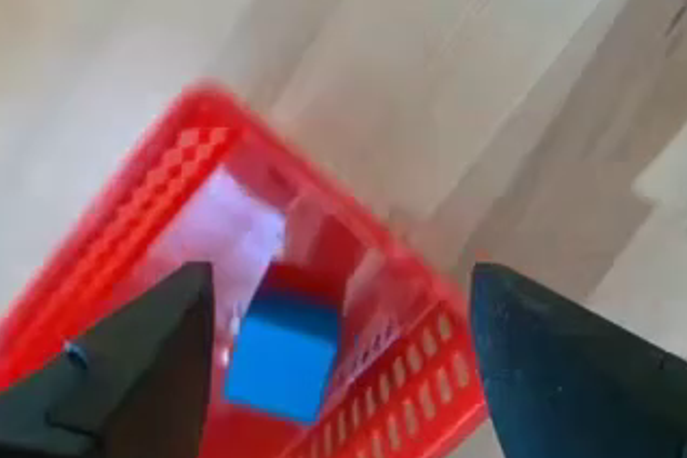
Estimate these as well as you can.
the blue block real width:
30 mm.
